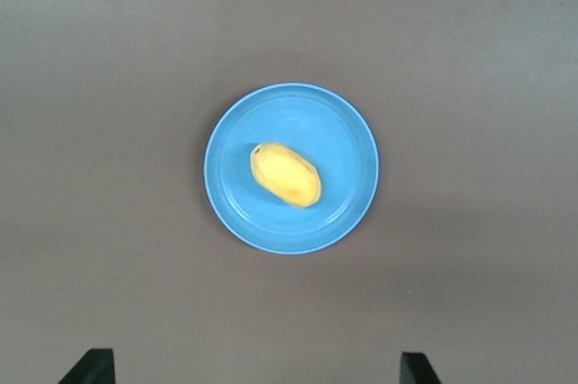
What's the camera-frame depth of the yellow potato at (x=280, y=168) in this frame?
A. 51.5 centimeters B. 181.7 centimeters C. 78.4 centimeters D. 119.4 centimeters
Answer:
A
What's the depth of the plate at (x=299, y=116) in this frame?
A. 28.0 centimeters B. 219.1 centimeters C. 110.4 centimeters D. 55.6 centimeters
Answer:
D
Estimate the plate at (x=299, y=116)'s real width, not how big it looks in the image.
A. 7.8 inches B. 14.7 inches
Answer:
A
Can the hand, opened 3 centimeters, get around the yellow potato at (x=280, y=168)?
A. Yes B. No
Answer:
B
